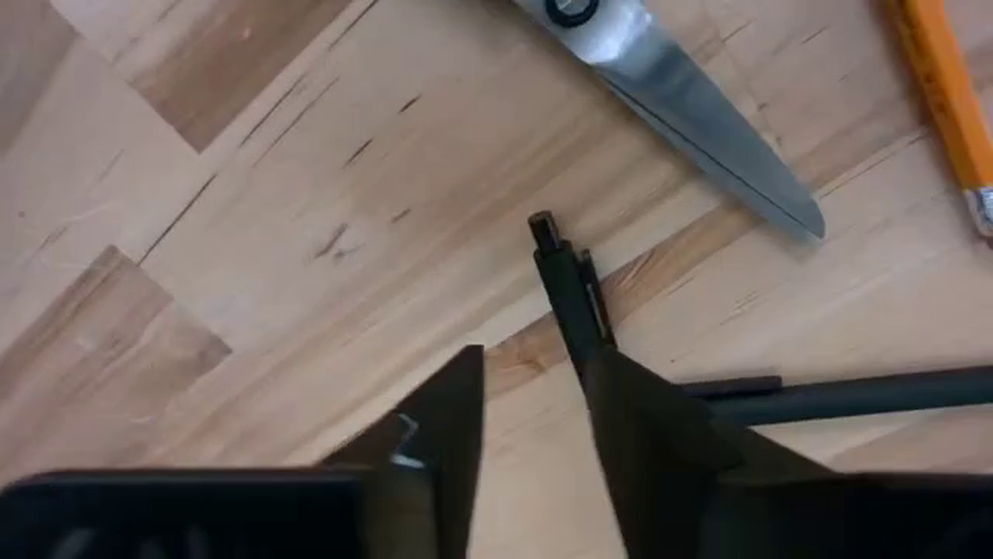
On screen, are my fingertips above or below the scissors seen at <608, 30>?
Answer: below
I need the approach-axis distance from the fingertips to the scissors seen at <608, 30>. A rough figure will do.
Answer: about 16 mm
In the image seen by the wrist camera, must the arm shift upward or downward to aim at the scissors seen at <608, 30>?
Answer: up
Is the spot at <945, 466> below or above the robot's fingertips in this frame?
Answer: below
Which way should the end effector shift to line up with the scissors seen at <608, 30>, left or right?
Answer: right
